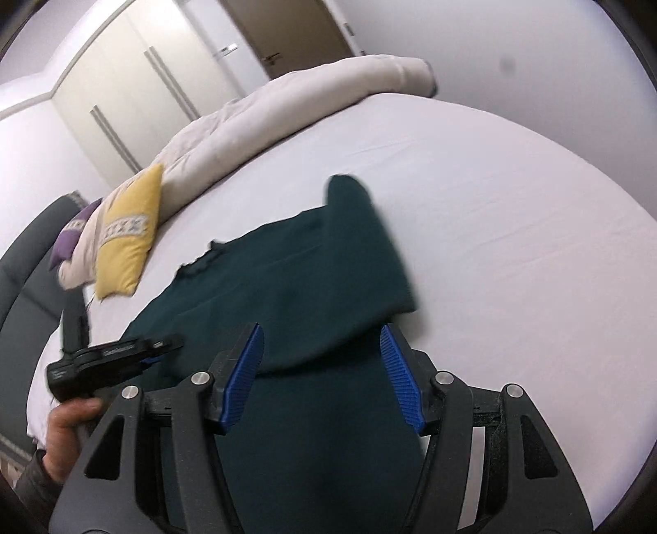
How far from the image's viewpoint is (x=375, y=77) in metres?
0.57

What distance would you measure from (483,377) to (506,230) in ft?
0.45

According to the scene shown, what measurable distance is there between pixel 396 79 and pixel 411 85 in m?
0.08

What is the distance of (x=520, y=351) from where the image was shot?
124 mm

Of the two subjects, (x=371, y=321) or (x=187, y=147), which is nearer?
(x=371, y=321)

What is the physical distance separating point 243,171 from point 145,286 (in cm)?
41.4

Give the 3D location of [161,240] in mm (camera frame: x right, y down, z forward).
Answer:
(-515, -78, 691)

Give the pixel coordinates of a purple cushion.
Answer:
[70, 234]

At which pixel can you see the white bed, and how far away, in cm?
(472, 173), 25.5 cm

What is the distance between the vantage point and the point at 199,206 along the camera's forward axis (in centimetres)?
68.4

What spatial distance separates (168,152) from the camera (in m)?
0.91

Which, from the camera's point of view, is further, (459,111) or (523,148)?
(459,111)

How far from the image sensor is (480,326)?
15.1cm

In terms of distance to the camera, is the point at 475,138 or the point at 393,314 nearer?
the point at 393,314

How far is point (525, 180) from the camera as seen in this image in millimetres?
207

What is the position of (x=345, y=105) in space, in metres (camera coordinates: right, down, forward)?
(0.066, -0.461, 0.628)

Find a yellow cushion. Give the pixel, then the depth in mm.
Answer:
(127,242), 595 mm

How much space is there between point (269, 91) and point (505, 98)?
108.0 cm

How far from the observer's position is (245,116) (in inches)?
25.86

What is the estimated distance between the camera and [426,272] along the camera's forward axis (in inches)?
8.03
